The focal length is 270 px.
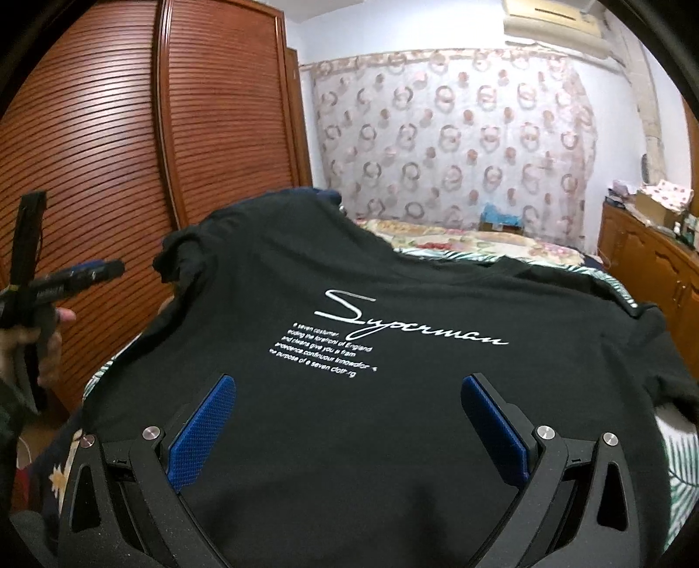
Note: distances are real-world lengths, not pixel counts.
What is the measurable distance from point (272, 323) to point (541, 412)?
0.277m

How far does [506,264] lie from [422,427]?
27.8 cm

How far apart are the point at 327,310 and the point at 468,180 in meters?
1.850

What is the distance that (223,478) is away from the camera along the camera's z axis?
0.146 metres

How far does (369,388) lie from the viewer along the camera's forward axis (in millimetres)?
211

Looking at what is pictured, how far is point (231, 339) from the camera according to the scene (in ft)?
0.941

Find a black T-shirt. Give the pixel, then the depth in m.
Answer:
(393, 393), 0.203 m

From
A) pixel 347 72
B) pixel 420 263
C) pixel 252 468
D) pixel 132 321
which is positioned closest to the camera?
pixel 252 468

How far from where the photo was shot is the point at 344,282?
0.365 m

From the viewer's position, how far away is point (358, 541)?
4.30 inches

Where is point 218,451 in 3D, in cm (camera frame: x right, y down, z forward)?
(-9.5, 10.8, 16.6)

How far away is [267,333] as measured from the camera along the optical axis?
0.290 m

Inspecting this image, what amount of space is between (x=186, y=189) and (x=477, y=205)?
1792 mm

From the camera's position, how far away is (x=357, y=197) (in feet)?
7.089

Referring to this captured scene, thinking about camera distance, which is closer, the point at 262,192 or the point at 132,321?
the point at 132,321

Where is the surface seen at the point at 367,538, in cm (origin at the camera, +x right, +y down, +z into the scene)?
(1.1, 12.8, 11.0)

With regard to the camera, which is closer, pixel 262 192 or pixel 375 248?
pixel 375 248

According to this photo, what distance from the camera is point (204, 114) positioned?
0.736m
